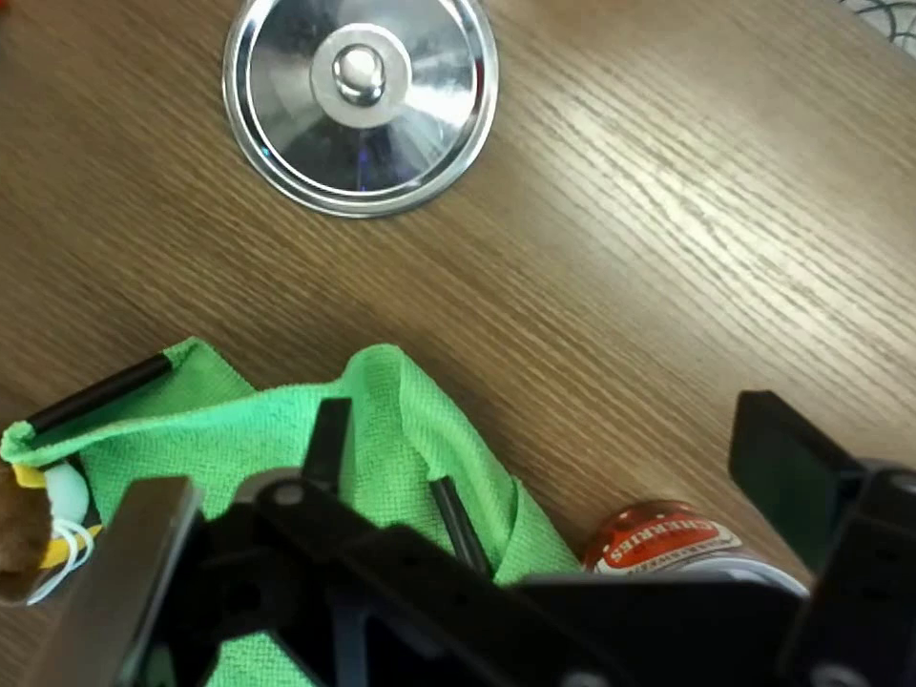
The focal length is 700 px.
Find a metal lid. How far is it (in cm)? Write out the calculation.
Position in the image: (358, 82)
Edges: (226, 108), (494, 108)
Size in the image = 494 - 226 = 268 px
Physical size ≈ 10.3 cm
Depth = focal length · physical size / size in the image = 700 · 10.3 / 268 = 26.9 cm
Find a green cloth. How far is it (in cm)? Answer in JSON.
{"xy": [214, 430], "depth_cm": 26.0}
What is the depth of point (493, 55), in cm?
26.5
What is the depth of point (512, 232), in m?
0.276
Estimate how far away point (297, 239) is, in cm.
27.4
